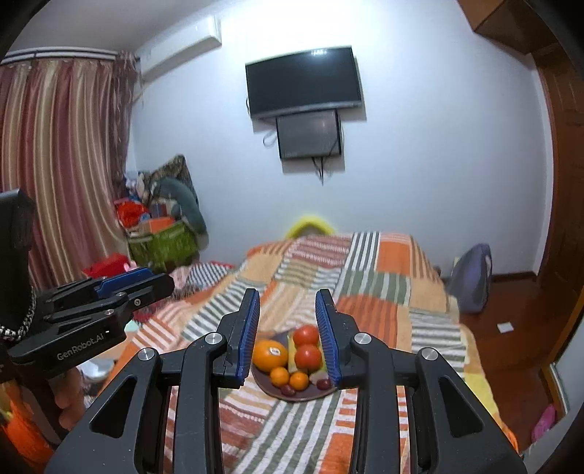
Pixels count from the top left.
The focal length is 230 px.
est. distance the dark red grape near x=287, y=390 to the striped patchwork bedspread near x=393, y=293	38.8 centimetres
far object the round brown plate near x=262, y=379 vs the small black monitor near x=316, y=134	the small black monitor
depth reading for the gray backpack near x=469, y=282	106.1 centimetres
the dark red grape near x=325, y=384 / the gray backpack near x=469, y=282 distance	132.2 centimetres
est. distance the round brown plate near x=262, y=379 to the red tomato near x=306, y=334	12.1 centimetres
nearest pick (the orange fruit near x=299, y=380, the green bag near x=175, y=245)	the orange fruit
